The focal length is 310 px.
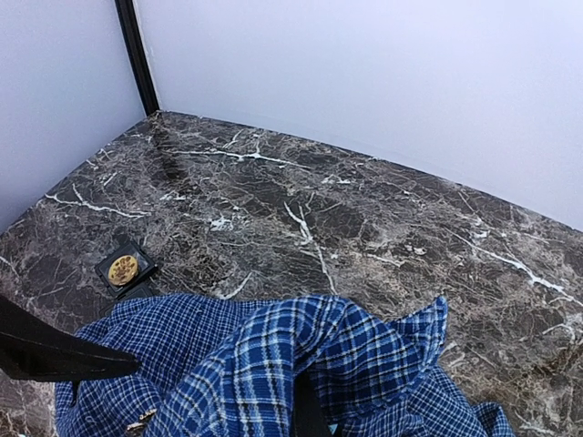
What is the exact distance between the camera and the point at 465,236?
0.37 meters

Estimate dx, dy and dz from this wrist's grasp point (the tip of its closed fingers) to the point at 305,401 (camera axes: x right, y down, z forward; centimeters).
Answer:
(0.5, -0.6, -2.3)

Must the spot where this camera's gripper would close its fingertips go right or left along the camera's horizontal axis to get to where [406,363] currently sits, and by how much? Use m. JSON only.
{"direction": "right", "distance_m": 0.038}

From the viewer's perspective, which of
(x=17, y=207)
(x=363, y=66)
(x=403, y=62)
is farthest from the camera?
(x=17, y=207)

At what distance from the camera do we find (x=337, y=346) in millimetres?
93

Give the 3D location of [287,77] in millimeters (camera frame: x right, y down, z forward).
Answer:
(7, -245, 502)

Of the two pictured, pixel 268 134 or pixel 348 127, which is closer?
pixel 348 127

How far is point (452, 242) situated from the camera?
1.206 feet

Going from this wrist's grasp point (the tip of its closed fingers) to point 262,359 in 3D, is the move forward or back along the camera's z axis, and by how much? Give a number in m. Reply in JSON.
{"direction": "back", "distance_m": 0.018}

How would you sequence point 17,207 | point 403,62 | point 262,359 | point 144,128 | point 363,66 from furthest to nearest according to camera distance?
point 144,128 > point 17,207 > point 363,66 > point 403,62 > point 262,359

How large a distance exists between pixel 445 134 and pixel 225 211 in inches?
13.78

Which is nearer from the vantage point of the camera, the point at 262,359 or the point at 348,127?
the point at 262,359

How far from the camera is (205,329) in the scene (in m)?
0.26

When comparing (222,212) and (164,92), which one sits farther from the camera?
(164,92)

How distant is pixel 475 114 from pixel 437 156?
0.10 m

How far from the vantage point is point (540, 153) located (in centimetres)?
34.4

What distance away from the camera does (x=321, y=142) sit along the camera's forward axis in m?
0.55

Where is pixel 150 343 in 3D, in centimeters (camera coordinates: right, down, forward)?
(-10.6, 9.9, 22.1)

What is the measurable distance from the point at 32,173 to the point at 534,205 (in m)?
0.92

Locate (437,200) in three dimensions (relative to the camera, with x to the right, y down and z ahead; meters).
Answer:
(0.229, -0.028, 0.424)

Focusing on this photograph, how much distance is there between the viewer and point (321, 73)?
1.532ft

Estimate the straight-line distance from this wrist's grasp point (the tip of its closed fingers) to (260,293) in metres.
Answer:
0.25

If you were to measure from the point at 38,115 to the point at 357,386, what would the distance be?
67.7cm

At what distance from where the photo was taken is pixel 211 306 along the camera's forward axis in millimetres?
289

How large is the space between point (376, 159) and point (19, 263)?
2.043 ft

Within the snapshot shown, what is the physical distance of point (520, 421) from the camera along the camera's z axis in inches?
7.89

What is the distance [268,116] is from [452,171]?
1.142 feet
